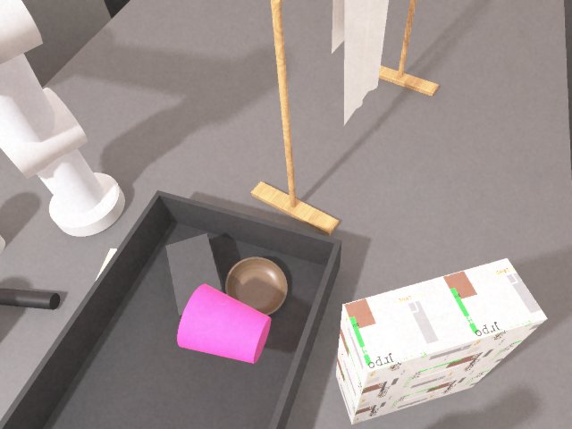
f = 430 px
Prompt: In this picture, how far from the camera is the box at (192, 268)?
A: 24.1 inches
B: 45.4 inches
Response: A

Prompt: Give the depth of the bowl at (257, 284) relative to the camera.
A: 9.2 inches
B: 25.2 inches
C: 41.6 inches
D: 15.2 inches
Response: B

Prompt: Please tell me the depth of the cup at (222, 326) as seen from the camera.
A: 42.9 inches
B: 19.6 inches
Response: B

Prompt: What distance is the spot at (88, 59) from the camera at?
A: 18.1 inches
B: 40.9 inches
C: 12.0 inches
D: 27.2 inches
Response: B

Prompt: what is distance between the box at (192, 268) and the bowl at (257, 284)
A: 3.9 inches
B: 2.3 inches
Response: A

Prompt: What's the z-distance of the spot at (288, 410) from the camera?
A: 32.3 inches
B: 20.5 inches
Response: B

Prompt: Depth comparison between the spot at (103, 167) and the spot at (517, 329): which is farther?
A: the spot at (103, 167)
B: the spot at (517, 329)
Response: A

